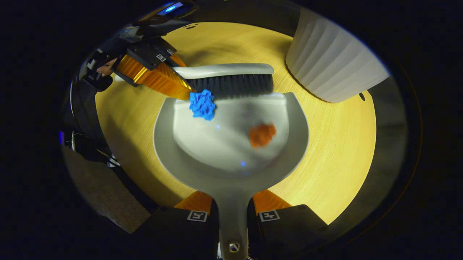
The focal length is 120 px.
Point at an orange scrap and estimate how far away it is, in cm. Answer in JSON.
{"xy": [262, 135], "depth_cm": 16.5}
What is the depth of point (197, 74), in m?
0.133
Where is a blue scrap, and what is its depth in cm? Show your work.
Pixel: (202, 104)
Edge pixels: (189, 109), (214, 103)
Size in the image = √((214 - 189)² + (109 - 103)²) = 26 px
Actual size ≈ 3.8 cm
Distance from the camera = focal length × actual size / size in the image = 120 × 3.8 / 26 = 17.5 cm
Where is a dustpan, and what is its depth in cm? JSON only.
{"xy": [202, 151], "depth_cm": 16.0}
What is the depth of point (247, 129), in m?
0.169
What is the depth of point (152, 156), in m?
0.180
